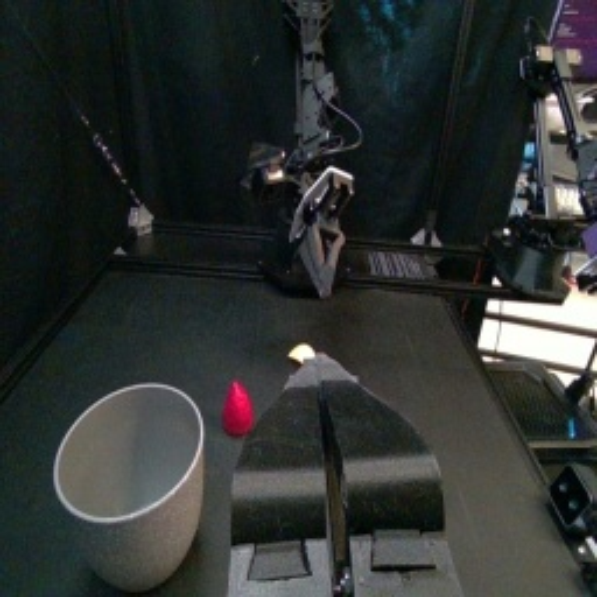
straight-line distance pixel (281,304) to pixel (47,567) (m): 0.491
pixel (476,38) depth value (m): 0.893
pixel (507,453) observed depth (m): 0.505
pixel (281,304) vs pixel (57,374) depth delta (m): 0.169
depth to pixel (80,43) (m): 0.765
